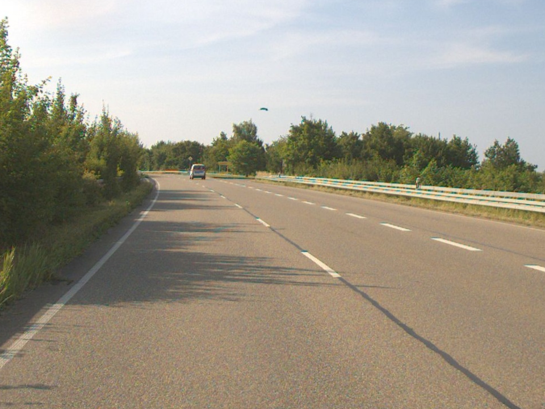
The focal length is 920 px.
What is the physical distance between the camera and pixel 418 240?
21581 millimetres

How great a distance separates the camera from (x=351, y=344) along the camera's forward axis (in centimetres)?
836

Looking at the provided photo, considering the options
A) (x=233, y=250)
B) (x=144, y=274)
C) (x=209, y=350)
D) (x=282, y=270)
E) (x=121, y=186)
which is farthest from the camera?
(x=121, y=186)

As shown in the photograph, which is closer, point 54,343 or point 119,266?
point 54,343

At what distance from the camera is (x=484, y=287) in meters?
12.9

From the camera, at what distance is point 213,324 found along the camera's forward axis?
933cm

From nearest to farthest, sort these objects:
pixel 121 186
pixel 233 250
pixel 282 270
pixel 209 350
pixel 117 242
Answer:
1. pixel 209 350
2. pixel 282 270
3. pixel 233 250
4. pixel 117 242
5. pixel 121 186

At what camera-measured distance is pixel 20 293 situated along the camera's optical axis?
1085 cm

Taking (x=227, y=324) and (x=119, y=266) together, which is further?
(x=119, y=266)

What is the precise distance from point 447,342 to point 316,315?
1918 millimetres

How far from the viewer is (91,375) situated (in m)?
6.90

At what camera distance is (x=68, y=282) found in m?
12.5

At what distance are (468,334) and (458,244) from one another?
1176 cm

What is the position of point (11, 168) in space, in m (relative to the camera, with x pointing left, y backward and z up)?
(3.99, -13.84, 0.52)

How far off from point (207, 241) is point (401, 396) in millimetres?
13545

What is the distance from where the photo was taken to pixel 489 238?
22765mm

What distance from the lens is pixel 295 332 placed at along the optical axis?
895 centimetres

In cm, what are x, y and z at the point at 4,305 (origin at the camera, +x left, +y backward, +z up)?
(289, -980, -104)

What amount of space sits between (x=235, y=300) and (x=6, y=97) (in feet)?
19.1

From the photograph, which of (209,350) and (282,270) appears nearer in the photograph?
(209,350)

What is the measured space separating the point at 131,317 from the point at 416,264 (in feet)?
24.8

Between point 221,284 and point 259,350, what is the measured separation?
463 cm

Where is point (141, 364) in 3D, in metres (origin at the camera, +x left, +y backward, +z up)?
(1.04, -7.29, -1.21)
